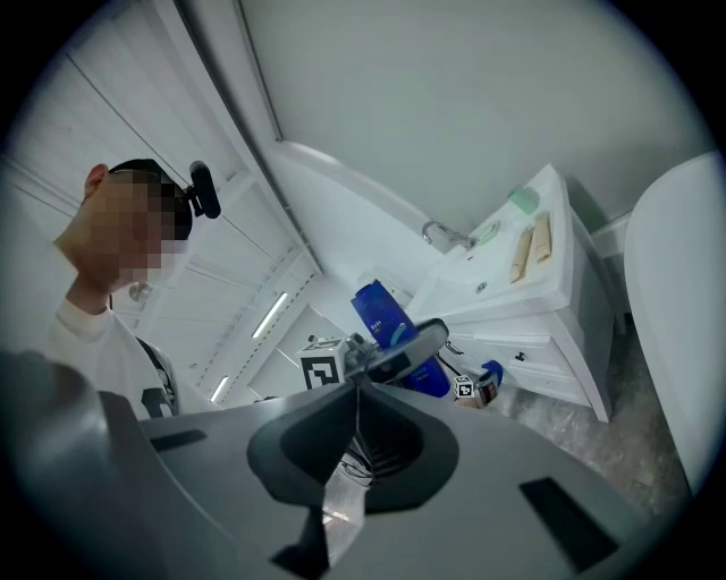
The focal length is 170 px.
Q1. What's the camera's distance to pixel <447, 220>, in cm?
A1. Roughly 100.2cm

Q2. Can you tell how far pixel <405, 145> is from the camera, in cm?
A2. Roughly 73.0cm

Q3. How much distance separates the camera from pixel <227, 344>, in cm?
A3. Roughly 298.9cm

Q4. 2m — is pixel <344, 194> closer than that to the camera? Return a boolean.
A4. True

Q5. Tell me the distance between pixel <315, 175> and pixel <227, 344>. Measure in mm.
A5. Roughly 3624mm

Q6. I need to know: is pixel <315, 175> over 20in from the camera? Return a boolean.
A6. True

